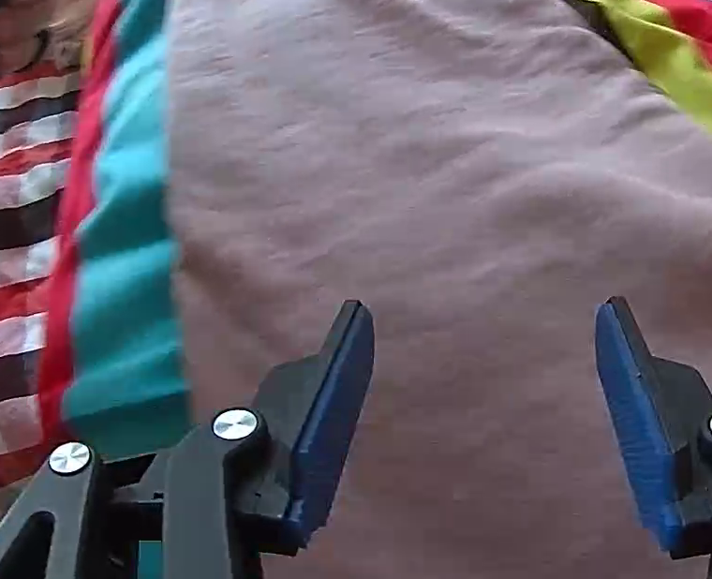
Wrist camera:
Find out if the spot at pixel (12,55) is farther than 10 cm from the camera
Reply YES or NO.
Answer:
YES
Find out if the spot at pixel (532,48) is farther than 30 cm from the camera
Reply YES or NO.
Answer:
NO
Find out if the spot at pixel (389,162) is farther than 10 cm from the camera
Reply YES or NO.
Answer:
YES
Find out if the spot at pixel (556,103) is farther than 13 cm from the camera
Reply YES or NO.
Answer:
YES
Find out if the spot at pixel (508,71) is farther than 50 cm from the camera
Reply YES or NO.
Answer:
NO
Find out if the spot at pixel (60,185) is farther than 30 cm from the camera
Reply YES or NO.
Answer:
YES
